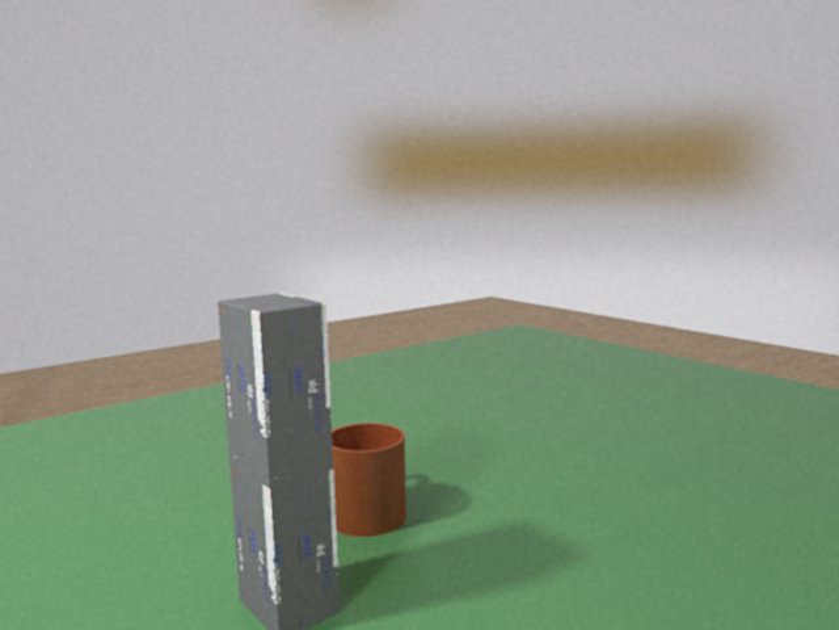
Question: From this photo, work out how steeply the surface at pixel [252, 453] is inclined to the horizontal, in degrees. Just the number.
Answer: 90

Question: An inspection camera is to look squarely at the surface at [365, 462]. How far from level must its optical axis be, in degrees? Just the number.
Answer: 0

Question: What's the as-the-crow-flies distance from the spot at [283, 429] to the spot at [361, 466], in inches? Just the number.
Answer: 7

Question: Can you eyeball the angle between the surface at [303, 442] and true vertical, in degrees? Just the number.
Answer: 0

